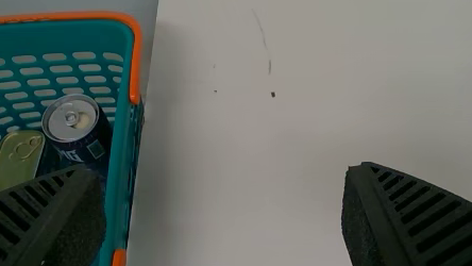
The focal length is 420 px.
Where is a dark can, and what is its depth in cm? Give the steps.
Location: (77, 128)
Opposite edges: (59, 98), (96, 162)
Span in the image = sqrt((96 - 59)^2 + (162 - 98)^2) = 74 px
Actual span ≈ 7.1 cm
Distance = focal length * actual span / span in the image = 420 * 7.1 / 74 = 40.3 cm
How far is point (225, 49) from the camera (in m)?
0.450
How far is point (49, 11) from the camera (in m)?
0.600
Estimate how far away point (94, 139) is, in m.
0.391
